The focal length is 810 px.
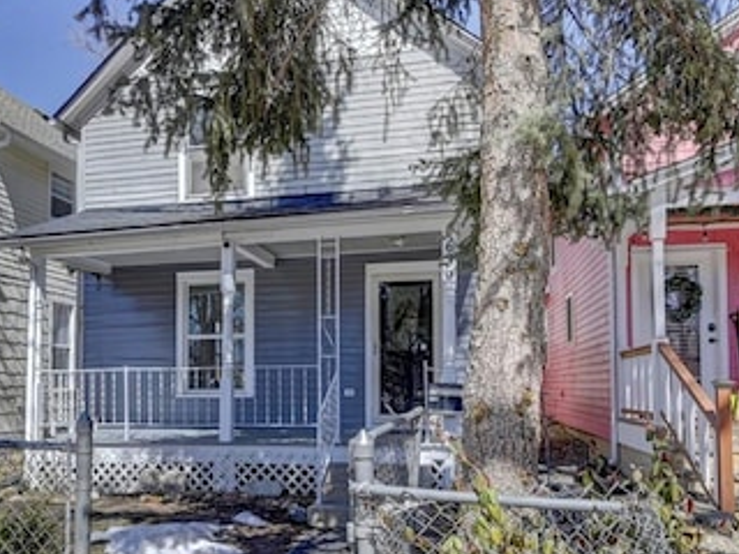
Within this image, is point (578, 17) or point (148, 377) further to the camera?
point (148, 377)

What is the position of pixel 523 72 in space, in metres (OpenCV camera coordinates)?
(0.77, -1.05, 4.24)

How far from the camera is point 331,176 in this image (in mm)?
11548

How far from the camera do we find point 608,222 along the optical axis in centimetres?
599

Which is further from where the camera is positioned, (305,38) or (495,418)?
(305,38)

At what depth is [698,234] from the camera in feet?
35.4

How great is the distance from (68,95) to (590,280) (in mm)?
8474

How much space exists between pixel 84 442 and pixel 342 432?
334 inches

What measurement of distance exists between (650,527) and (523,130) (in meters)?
1.92

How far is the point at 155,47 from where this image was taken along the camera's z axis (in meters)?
5.38

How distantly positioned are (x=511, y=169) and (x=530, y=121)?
276mm

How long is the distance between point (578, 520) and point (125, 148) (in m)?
10.3

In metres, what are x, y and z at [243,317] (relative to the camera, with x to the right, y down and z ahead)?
(-1.90, 0.60, 11.88)

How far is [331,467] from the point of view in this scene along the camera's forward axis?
9094mm

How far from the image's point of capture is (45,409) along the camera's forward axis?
34.4ft

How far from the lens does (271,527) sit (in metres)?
7.74

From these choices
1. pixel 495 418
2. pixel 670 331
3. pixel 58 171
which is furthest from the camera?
pixel 58 171

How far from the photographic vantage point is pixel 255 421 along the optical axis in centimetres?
1159

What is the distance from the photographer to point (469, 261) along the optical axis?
7.09m

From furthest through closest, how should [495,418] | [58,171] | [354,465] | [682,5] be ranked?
[58,171], [682,5], [495,418], [354,465]

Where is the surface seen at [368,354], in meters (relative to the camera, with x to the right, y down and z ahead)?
(-0.04, 1.09, 11.43)

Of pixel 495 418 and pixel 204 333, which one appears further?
pixel 204 333

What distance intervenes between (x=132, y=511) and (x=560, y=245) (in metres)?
9.10
